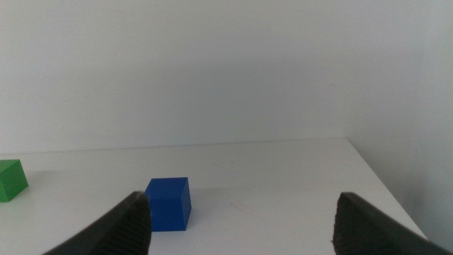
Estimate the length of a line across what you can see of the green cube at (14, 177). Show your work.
Actual size ~ 6.0 cm
Opposite edges: (14, 159), (14, 196)
Size in pixels = 196 - 159 = 37 px
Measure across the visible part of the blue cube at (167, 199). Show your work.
Actual size ~ 6.8 cm
Opposite edges: (167, 178), (169, 230)
Size in pixels = sqrt((169 - 167)**2 + (230 - 178)**2) = 52 px
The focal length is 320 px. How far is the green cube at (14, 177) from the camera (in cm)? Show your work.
Depth = focal length * actual size / size in pixels = 320 * 6.0 / 37 = 51.9 cm
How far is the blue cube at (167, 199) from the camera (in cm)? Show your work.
Depth = focal length * actual size / size in pixels = 320 * 6.8 / 52 = 41.8 cm
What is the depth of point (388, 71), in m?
0.610
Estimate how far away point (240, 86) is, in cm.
63.3
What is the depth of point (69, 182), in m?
0.559
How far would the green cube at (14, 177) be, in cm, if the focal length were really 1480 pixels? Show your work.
Depth = focal length * actual size / size in pixels = 1480 * 6.0 / 37 = 240.0 cm
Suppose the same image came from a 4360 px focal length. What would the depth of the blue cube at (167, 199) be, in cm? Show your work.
Depth = focal length * actual size / size in pixels = 4360 * 6.8 / 52 = 570.2 cm
